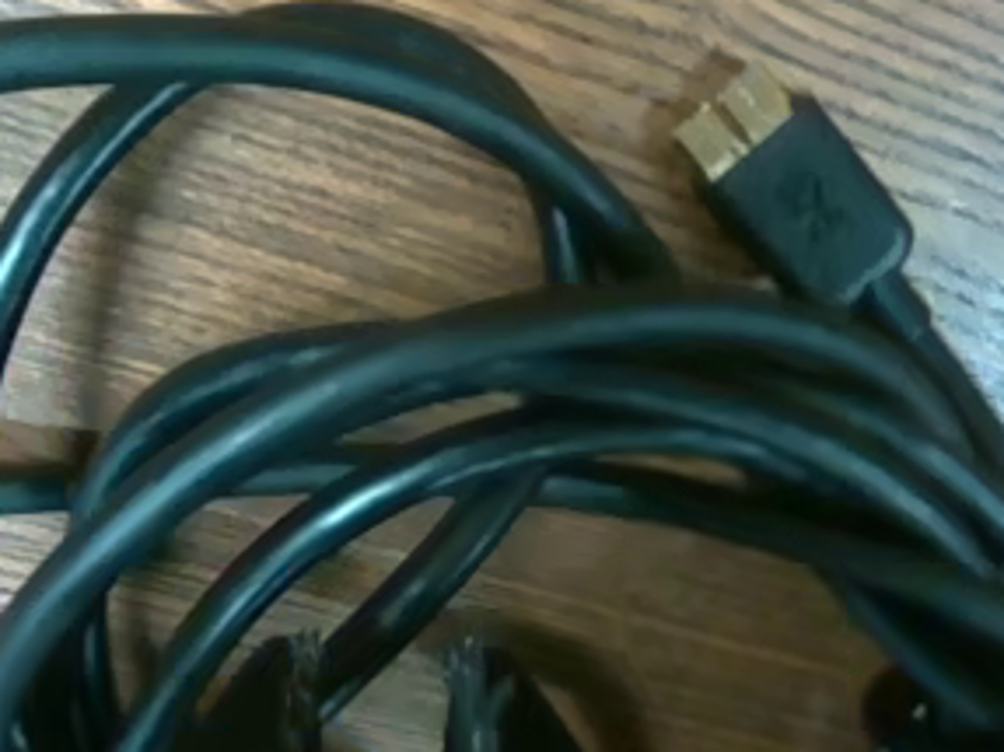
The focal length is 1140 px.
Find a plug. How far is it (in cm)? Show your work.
Position in the image: (813, 222)
Edges: (728, 225), (842, 138)
Apparent span = √((842 - 728)² + (225 - 138)²) = 143 px
Actual span ≈ 1.5 cm
Depth = focal length · actual span / apparent span = 1140 · 1.5 / 143 = 12.0 cm
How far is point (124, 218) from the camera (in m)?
0.122
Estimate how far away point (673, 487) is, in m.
0.125
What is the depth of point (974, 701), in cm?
12.7
